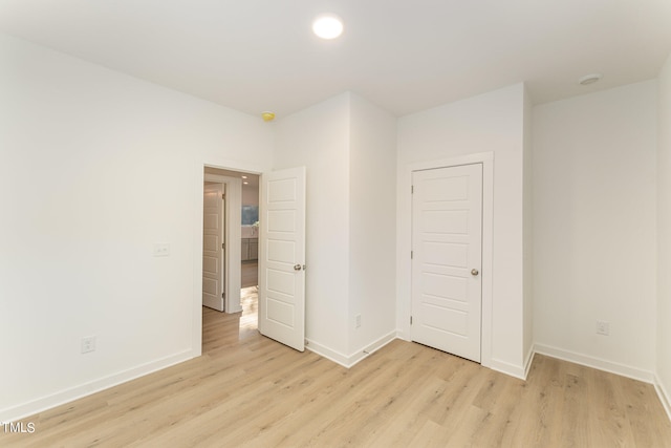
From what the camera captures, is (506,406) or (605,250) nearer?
(506,406)

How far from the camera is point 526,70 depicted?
2434mm

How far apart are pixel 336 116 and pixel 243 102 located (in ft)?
3.36

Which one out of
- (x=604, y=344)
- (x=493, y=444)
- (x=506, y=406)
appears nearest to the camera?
(x=493, y=444)

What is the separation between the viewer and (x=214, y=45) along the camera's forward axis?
2.13 m

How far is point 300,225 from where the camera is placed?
3152mm

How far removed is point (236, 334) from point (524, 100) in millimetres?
4032

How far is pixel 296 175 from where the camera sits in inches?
126

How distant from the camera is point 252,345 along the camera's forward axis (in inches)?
129

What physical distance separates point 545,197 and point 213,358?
387cm

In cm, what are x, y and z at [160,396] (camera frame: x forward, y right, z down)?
(233, -141, 139)

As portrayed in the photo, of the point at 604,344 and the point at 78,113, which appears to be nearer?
the point at 78,113

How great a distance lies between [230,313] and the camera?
174 inches

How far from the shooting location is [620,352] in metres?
2.68

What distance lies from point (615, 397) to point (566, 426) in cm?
74

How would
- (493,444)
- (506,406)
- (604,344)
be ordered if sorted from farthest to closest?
1. (604,344)
2. (506,406)
3. (493,444)

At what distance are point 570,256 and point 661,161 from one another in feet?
3.48

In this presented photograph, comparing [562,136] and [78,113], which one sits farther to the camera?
[562,136]

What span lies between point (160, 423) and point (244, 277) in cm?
547

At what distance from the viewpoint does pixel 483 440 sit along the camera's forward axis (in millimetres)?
1868

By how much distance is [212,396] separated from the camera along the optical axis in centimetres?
233

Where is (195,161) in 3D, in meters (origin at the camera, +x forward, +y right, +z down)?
(3.00, -1.46, -0.65)

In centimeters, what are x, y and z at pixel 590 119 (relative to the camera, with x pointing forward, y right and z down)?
(283, 251, -103)
